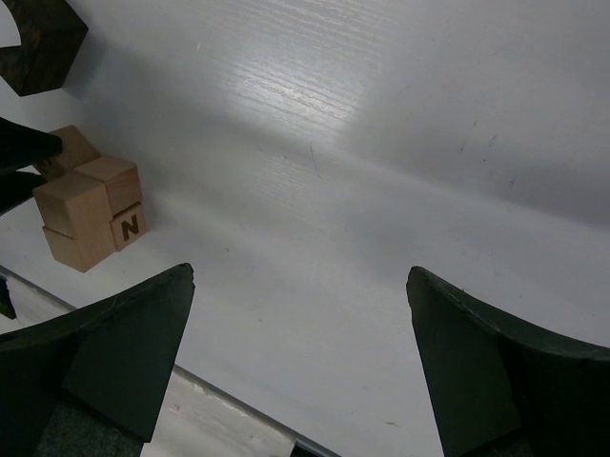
The plain cube seen at 72,202 or the pale tan block seen at 128,226, farther from camera? Tell me briefly.
Looks like the pale tan block.

For a 4.9 cm opening, is the pale tan block seen at 128,226 narrow enough? True or false?
True.

Give an estimate of the distance between the plain cube seen at 72,202 and the pale tan block seen at 128,226. [cm] Tell me briefly.
The distance is about 5.6 cm.

